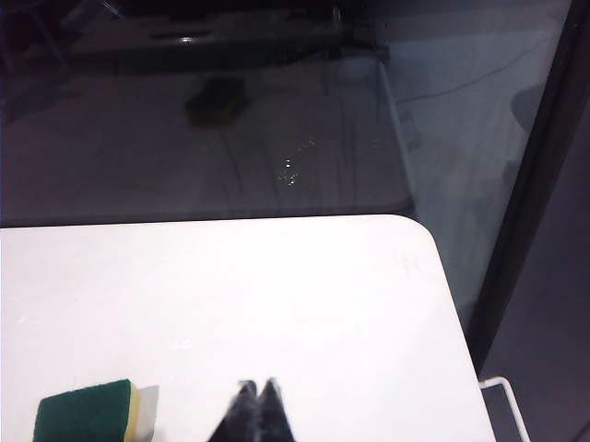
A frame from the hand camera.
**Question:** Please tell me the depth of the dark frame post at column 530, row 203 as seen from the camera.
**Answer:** 47.1 cm

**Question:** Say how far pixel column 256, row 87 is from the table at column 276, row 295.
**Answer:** 20.5 cm

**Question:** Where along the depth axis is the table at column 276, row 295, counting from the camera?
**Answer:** 42.1 cm

